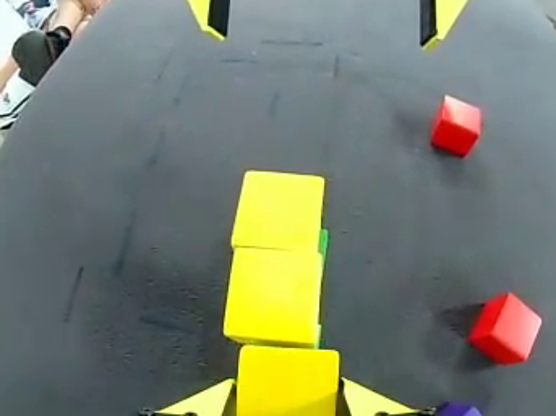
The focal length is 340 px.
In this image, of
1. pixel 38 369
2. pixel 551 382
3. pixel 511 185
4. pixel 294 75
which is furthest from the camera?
pixel 294 75

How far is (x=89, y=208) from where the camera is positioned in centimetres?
23.4

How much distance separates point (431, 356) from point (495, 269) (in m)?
0.077

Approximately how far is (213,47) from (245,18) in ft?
0.200

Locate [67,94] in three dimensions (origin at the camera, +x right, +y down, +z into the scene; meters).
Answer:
(-0.224, -0.130, 0.304)

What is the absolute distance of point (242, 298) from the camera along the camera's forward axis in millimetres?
109

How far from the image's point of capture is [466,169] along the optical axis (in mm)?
231

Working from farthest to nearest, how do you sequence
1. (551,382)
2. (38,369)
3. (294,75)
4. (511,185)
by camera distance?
1. (294,75)
2. (511,185)
3. (38,369)
4. (551,382)

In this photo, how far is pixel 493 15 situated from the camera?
34.9 centimetres

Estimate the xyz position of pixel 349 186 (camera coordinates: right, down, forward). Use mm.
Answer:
(48, -15, 227)

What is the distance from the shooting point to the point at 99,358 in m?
0.182

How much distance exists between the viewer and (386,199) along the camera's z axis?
0.727ft

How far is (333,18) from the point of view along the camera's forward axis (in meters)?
0.326

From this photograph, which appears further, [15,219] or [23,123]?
[23,123]

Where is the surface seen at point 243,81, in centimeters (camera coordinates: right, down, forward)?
(-2.9, -11.0, 28.2)

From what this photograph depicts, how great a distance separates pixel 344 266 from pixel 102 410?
18.0 cm

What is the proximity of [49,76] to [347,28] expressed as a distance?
0.348 m

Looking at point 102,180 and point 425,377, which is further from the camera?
point 102,180

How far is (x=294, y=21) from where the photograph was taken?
32.5 centimetres

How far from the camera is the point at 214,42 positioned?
315 mm

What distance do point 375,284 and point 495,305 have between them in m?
0.077

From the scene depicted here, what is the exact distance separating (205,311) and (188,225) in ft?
0.193

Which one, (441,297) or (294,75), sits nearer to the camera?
(441,297)
